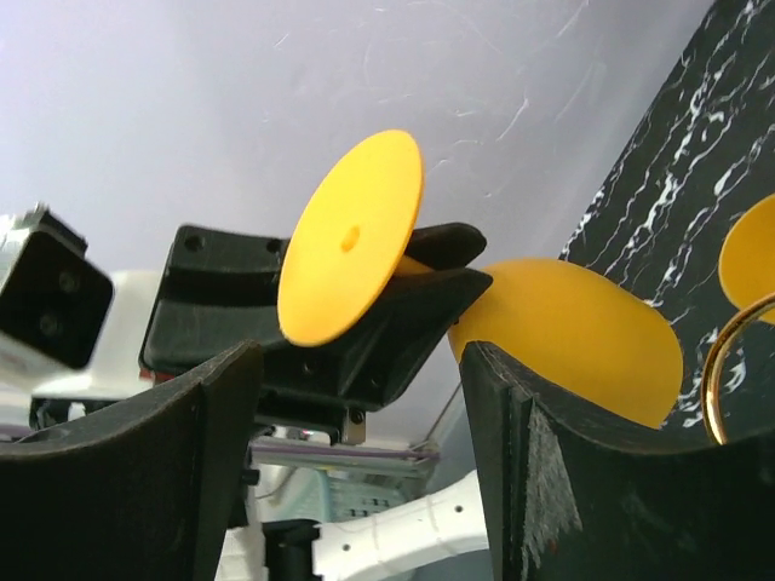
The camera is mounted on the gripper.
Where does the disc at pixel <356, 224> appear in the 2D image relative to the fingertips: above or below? above
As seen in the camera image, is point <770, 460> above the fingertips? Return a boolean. false
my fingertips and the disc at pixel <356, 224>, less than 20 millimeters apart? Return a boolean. false
